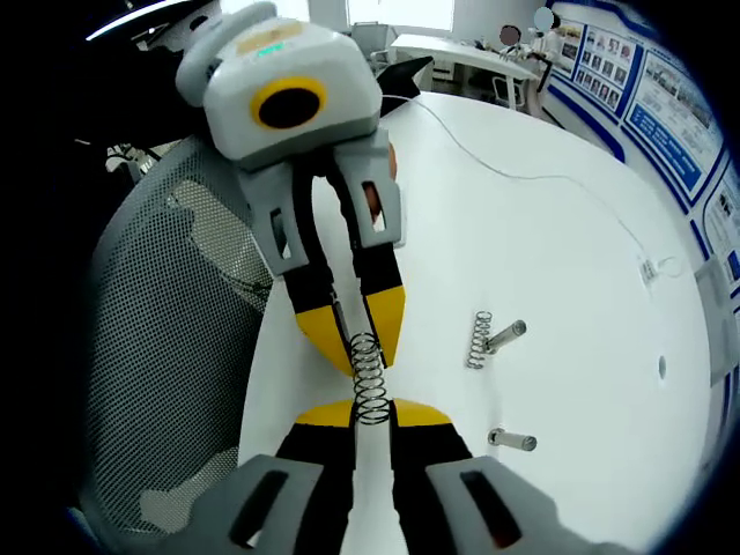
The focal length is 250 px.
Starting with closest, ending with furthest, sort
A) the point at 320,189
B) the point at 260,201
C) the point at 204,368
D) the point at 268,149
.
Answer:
the point at 268,149 → the point at 260,201 → the point at 204,368 → the point at 320,189

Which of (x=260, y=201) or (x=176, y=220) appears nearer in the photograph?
(x=260, y=201)

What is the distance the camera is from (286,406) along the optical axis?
186mm

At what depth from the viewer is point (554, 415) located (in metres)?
0.168

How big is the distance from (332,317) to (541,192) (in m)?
0.380

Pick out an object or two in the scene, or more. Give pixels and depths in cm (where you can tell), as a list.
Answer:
- spring (368, 375)
- pin (509, 331): 16.1 cm

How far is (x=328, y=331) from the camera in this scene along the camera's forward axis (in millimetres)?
125

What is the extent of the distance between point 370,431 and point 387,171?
0.190 meters

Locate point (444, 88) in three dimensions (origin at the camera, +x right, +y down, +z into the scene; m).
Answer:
(0.889, -2.505, 2.253)

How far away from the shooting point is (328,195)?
0.297 metres

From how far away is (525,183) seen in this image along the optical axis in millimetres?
312

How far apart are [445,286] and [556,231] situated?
0.668 ft

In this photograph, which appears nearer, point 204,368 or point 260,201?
point 260,201

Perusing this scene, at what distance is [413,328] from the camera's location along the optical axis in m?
0.217

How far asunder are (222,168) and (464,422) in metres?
0.338

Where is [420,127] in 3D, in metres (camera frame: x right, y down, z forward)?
(0.086, -0.296, 0.384)

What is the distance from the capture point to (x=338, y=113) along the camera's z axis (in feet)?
0.272

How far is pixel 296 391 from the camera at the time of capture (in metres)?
0.193
